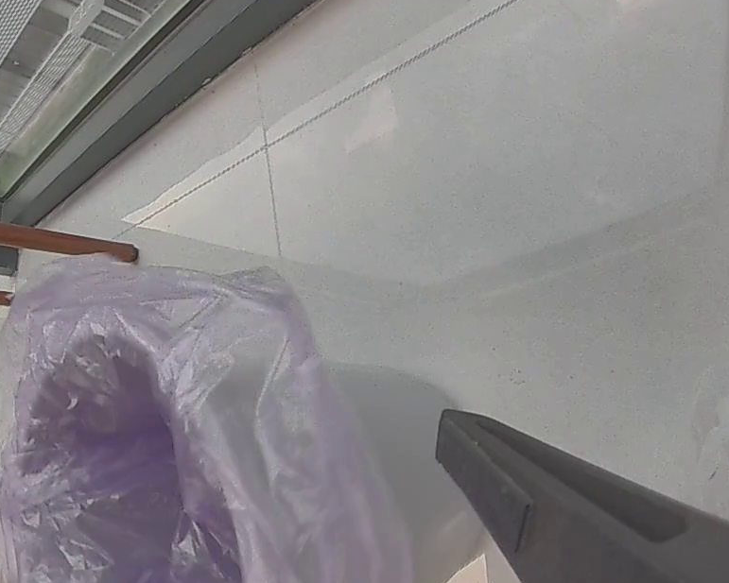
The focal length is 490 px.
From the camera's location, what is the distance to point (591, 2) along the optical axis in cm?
31.5

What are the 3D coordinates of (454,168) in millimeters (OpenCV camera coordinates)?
(70, -90, 373)

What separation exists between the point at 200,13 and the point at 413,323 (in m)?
0.439

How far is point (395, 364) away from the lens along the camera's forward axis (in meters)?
0.388

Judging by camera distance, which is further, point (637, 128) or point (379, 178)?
point (379, 178)

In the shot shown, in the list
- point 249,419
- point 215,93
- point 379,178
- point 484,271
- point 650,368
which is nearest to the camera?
point 249,419

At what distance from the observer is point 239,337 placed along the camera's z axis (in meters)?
0.182

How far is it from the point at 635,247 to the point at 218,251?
39.0 centimetres

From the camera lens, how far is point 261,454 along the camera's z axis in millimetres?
157

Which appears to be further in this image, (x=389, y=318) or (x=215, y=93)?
(x=215, y=93)

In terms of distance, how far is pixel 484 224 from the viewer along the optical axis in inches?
14.03

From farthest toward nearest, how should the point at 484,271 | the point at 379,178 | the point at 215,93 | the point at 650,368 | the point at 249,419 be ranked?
the point at 215,93 → the point at 379,178 → the point at 484,271 → the point at 650,368 → the point at 249,419

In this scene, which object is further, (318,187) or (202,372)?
(318,187)

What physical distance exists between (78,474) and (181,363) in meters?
0.163

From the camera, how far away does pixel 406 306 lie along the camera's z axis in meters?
0.386

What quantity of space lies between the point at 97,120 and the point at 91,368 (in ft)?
1.823

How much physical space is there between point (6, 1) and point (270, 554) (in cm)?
66.2

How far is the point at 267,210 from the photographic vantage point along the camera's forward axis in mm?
479

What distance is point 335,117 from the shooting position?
1.448ft

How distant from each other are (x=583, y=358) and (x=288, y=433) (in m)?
0.218

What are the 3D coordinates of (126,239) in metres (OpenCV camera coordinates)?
(-0.327, -0.065, 0.624)

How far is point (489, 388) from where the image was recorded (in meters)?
0.345

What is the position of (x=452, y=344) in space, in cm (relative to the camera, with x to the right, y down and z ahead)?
(6.3, 3.8, 36.3)
